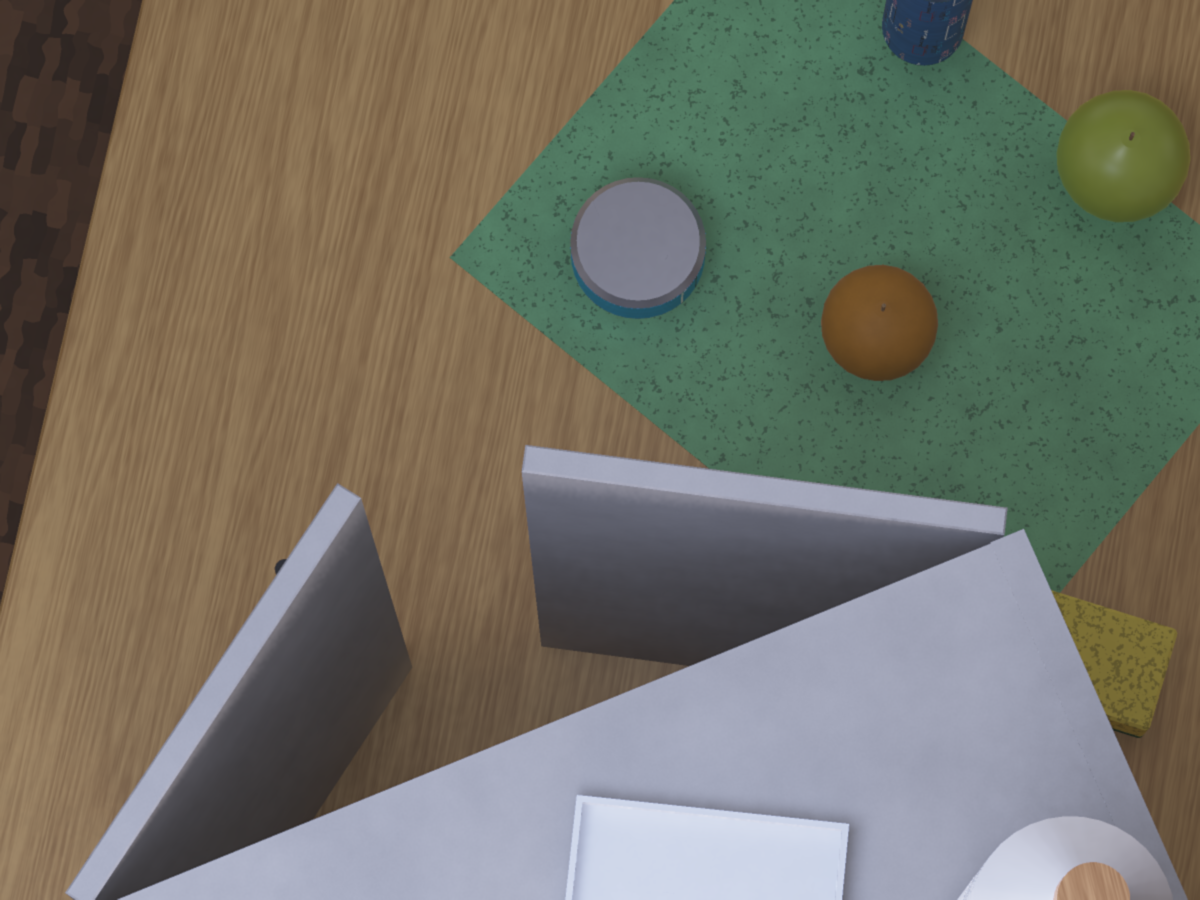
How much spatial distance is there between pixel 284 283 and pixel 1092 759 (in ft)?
2.56

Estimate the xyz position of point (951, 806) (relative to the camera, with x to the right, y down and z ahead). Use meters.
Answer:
(0.172, 0.174, 1.992)

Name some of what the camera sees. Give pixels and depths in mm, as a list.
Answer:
- can (638, 248): 2552 mm

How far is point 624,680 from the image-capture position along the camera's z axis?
2.53m

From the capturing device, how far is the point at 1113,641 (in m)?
2.50

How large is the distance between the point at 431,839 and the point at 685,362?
2.121 feet

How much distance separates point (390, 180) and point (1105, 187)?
452 mm

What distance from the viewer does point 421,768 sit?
8.263 feet

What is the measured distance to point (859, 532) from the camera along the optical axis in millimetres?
2063

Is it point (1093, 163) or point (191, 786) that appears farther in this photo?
point (1093, 163)

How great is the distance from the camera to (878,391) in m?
2.57

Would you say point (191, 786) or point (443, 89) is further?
point (443, 89)

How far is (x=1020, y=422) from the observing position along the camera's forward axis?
2.56m

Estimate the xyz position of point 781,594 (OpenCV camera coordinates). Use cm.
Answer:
(10.0, 8.0, 225.5)

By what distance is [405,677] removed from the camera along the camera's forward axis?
8.287 feet

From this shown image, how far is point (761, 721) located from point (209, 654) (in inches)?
24.51

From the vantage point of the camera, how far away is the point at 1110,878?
1673mm

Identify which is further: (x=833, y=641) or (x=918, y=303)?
(x=918, y=303)
